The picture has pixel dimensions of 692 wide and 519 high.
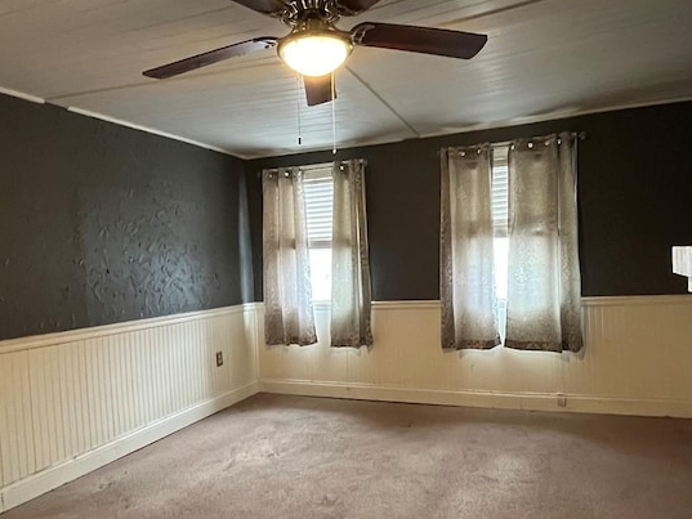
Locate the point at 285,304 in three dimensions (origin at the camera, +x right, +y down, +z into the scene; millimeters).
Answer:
(-540, 405, 4607)

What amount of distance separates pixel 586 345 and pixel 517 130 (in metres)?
1.71

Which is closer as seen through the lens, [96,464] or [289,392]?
[96,464]

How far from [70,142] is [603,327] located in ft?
12.6

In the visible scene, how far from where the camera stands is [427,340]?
429cm

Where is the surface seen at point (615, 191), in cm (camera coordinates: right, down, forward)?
(196, -50, 372)

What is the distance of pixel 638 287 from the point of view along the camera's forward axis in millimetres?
3684

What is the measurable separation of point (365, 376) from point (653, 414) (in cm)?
223

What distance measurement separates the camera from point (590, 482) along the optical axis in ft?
8.81

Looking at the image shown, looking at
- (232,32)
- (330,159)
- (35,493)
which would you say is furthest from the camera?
(330,159)

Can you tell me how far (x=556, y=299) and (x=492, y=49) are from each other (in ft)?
6.54

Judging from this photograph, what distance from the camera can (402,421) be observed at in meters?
3.83

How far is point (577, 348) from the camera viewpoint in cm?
374

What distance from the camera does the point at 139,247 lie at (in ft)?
12.0

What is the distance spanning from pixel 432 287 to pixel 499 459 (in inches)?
62.2

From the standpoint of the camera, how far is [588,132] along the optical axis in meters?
3.77

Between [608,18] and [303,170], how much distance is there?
2868mm

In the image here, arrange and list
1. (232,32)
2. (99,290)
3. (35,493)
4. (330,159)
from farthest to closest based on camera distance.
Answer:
(330,159)
(99,290)
(35,493)
(232,32)

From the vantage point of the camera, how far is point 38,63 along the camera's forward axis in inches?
99.3

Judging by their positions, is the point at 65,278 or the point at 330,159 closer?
the point at 65,278

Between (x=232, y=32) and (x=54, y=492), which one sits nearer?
(x=232, y=32)

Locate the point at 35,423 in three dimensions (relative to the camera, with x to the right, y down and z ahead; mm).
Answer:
(-1727, 912, 2875)

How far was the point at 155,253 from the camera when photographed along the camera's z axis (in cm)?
379
